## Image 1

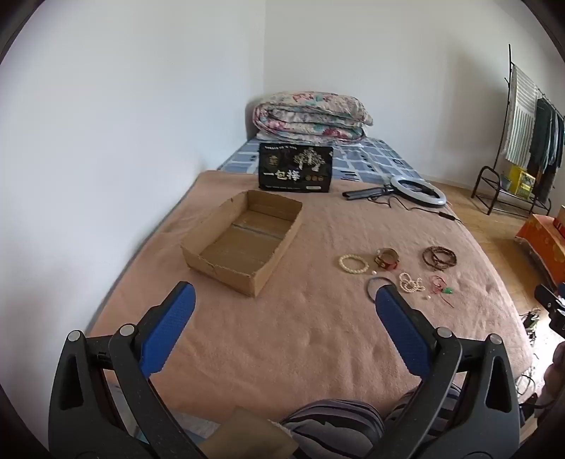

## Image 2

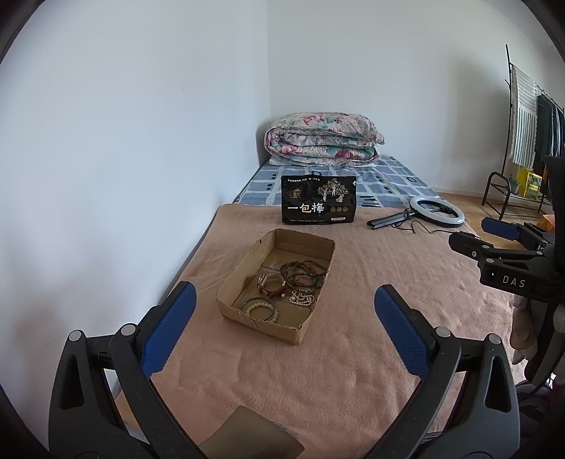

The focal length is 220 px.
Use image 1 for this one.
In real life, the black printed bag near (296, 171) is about 23.1 cm long.
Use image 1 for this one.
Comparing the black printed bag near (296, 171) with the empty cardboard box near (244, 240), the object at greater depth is the black printed bag.
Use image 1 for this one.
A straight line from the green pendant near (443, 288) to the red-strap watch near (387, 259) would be 15.6 cm long.
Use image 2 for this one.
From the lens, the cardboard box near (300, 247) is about 54.2 cm away.
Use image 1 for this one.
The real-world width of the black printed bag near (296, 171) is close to 14.8 cm.
